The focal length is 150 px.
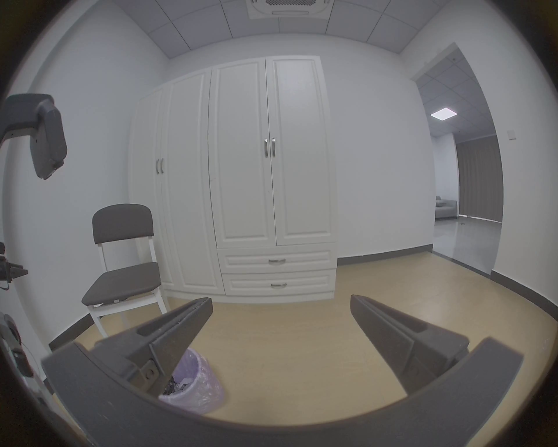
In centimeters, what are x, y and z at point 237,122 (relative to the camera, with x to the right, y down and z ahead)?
(-26.5, -64.1, 82.2)

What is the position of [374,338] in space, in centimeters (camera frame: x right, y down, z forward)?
(5.2, 6.2, 6.1)

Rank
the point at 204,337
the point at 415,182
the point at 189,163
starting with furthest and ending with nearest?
the point at 415,182 > the point at 189,163 > the point at 204,337

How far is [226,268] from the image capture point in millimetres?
978

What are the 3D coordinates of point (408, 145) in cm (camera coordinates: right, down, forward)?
(145.2, -87.8, 124.8)

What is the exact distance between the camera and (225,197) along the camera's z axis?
0.906 meters

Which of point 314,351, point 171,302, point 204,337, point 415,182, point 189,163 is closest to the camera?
point 314,351

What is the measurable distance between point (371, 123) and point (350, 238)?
4.045 feet

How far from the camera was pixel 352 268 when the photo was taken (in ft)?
4.784

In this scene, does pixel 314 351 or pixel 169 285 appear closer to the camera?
pixel 314 351

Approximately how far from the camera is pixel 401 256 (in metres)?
1.515

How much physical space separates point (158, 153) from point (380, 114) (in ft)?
6.902

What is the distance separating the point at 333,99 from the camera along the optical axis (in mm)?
1212

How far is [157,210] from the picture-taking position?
0.923 meters

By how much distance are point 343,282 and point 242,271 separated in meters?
0.879

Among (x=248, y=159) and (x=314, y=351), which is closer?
(x=314, y=351)

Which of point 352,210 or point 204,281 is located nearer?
point 204,281

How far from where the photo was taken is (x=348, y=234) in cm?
145.9

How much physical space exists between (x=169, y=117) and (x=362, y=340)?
1885 millimetres

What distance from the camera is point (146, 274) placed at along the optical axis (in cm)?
56.4

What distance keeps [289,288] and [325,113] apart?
1.175 meters

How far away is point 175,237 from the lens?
95.4 cm

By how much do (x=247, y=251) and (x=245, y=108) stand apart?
0.920 metres
